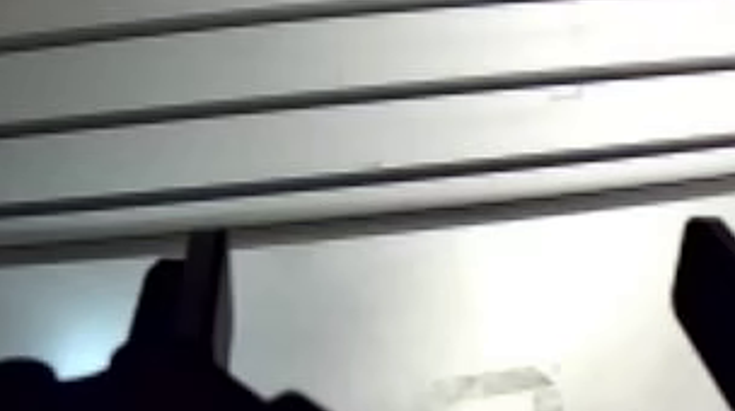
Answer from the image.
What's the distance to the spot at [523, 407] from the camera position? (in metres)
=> 0.606 m.
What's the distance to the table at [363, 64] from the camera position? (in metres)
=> 0.506 m.
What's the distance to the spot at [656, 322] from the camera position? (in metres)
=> 0.589 m.
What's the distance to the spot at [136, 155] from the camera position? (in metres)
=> 0.515 m.
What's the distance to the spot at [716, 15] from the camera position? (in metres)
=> 0.515 m.
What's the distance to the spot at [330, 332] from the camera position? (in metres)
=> 0.563 m.
